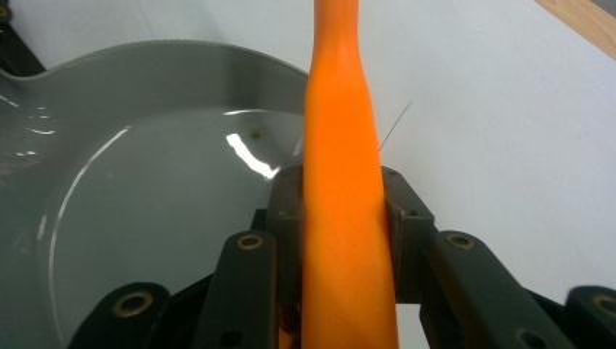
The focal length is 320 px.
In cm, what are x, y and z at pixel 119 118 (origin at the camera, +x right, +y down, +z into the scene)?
(-10.3, -3.1, 17.3)

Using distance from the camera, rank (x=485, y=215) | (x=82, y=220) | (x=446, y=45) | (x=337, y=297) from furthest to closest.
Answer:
(x=446, y=45)
(x=485, y=215)
(x=82, y=220)
(x=337, y=297)

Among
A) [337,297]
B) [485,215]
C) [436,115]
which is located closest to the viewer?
[337,297]

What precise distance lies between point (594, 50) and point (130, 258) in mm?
346

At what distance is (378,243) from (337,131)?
0.119ft

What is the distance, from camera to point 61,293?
0.134 metres

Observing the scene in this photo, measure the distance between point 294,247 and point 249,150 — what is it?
0.345 feet

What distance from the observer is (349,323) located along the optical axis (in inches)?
2.75

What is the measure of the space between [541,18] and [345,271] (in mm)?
297

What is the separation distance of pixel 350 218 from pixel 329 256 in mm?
12

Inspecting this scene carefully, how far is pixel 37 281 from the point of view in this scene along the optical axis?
135 mm

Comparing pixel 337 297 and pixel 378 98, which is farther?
pixel 378 98

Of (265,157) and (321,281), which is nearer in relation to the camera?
(321,281)

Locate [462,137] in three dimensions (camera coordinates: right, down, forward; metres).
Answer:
(0.094, -0.022, 0.192)

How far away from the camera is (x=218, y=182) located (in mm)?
164

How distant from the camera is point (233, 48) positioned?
0.551 feet

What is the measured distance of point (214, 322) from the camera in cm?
4.9

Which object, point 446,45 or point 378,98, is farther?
point 446,45

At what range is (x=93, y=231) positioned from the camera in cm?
14.7

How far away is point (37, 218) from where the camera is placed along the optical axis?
0.482 feet

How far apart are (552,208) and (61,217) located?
255 millimetres

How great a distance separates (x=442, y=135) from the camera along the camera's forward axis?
0.625ft

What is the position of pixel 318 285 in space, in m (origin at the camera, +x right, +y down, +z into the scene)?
(0.003, 0.026, 0.075)
